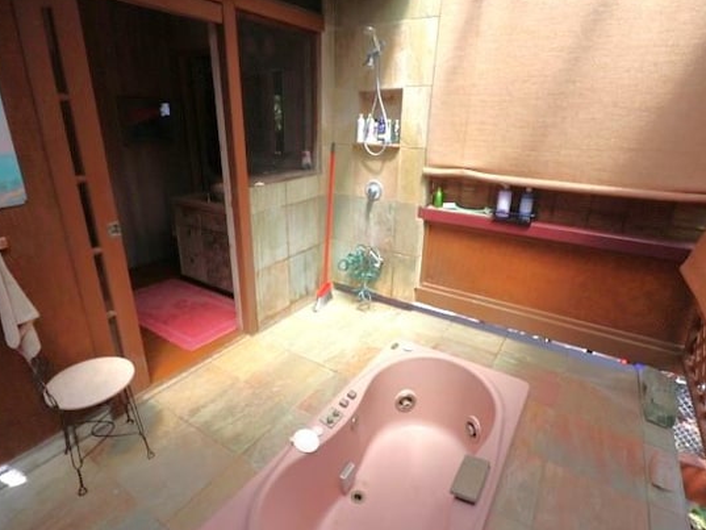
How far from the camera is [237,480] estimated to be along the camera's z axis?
1679mm

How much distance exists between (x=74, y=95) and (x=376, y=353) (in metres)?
2.15

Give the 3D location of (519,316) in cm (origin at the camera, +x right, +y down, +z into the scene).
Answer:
(118, 37, 282)

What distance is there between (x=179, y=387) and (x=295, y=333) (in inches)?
34.6

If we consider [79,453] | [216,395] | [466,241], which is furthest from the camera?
[466,241]

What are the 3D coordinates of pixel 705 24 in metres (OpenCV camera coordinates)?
(1.62, -1.11, 1.86)

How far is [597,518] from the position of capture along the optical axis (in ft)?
5.20

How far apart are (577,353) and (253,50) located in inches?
116

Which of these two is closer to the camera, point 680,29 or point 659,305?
point 680,29

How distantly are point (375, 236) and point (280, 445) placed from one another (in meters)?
1.79

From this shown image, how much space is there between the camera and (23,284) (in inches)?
61.1

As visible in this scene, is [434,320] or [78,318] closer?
[78,318]

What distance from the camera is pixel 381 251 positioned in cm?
319

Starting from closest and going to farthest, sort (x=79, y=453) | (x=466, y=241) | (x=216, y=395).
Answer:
(x=79, y=453) → (x=216, y=395) → (x=466, y=241)

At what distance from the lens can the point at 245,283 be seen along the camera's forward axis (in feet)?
8.80

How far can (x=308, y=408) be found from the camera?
6.95 feet

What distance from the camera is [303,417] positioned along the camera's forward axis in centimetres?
205

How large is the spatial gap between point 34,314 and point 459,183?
101 inches

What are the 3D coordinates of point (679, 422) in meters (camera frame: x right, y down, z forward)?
(1.85, 0.90, 2.29)

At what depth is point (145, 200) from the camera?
153 inches

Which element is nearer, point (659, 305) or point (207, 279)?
point (659, 305)

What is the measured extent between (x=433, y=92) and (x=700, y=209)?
165 cm

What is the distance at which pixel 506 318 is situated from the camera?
2875mm
